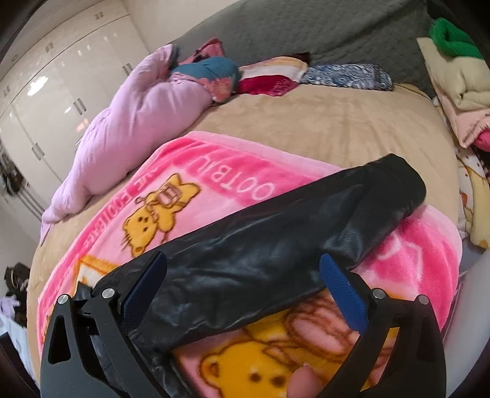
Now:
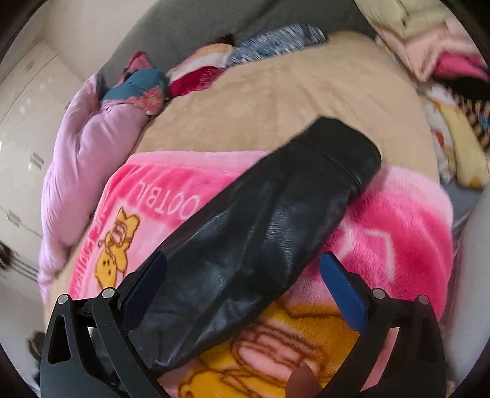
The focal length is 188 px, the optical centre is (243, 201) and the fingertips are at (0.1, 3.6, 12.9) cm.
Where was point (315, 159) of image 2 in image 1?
[387, 181]
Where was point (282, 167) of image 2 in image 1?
[363, 181]
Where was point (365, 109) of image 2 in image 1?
[417, 159]
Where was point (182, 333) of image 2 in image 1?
[242, 300]
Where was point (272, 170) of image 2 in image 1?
[355, 181]
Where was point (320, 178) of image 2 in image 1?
[389, 195]
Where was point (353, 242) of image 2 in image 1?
[398, 247]
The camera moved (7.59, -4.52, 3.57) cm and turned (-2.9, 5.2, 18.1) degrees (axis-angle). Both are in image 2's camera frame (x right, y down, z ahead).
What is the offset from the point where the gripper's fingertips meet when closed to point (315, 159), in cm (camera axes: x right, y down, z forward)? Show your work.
Match in image 1: (387, 181)
Lens distortion: too large to triangulate
Depth ≈ 14.8 cm
Right of the camera ≈ 6.1 cm
Down from the camera ≈ -3.6 cm
From the fingertips = (right, down, depth) - fingertips = (6.1, -3.6, 14.8) - (0.1, 3.6, 12.9) = (6.0, -7.2, 1.9) cm
If I closed now, would that point be between the fingertips? no
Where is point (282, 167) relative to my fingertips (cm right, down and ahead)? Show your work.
Match in image 1: (363, 181)
Lens distortion: too large to triangulate
Depth ≈ 16.2 cm
Right of the camera = (x - centre x) * depth / focal length = (282 - 243) * 16.2 / 188 = 3.4 cm
Down from the camera = (y - centre y) * depth / focal length = (167 - 201) * 16.2 / 188 = -2.9 cm
From the fingertips = (right, down, depth) - fingertips = (3.4, -2.9, 16.2) - (0.1, 3.6, 12.9) = (3.3, -6.5, 3.3) cm
If I closed now, would that point be between the fingertips? no
